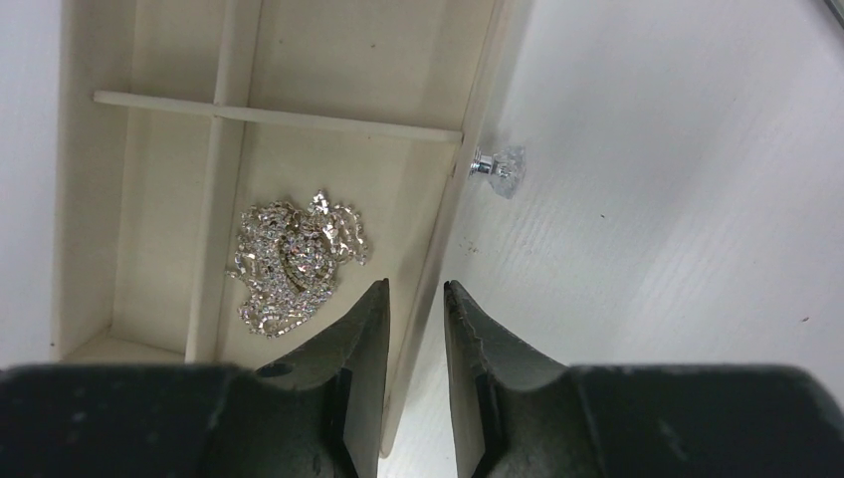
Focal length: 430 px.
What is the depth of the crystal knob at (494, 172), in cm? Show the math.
Physical size: about 2.0 cm
Edge pixels: (470, 172), (525, 172)
Size in the image = 525 - 470 = 55 px
Distance = focal length * physical size / size in the image = 430 * 2.0 / 55 = 15.6 cm
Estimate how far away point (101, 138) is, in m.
0.152
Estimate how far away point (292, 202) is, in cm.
16.6
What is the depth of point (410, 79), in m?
0.152
